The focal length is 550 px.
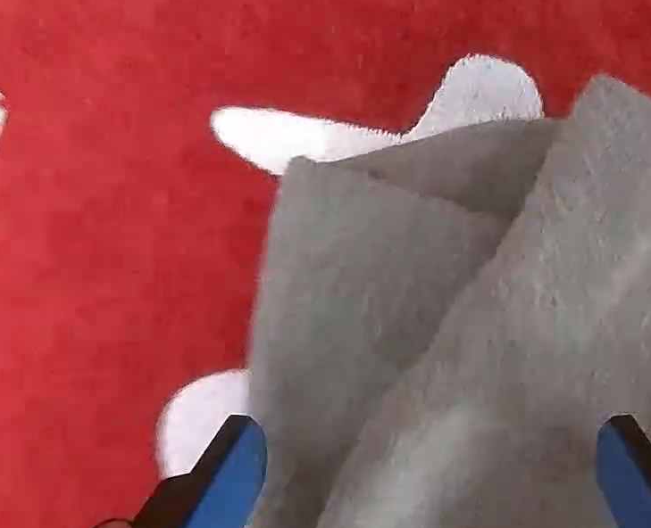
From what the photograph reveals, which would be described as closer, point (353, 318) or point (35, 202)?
point (353, 318)

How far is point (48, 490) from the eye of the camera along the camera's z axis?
0.550ft

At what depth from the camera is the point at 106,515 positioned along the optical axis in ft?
0.52

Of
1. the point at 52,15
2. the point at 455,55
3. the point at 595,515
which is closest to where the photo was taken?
the point at 595,515

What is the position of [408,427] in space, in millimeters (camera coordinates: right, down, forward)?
(18, 37, 119)

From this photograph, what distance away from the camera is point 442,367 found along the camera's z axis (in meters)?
0.12

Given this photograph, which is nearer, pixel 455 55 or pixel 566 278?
pixel 566 278

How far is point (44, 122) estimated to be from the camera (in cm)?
22.9

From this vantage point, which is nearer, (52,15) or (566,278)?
(566,278)

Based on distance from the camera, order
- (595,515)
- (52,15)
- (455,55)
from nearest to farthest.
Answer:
(595,515), (455,55), (52,15)

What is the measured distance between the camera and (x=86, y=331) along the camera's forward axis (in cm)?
18.6

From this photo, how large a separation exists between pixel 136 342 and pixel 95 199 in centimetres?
6.4

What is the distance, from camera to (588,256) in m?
0.12

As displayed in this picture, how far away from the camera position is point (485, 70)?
0.541ft

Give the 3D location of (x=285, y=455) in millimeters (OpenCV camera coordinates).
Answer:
(-11, 47, 132)

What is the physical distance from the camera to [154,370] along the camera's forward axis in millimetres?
173

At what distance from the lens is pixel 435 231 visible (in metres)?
0.14

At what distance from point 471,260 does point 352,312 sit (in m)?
0.03

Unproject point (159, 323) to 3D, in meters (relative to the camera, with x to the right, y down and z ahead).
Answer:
(-0.056, 0.019, 0.179)

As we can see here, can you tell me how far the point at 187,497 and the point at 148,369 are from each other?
93 millimetres

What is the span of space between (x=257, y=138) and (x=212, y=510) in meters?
0.13

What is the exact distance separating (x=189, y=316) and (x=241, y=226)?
0.113 feet

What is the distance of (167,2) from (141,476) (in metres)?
0.18
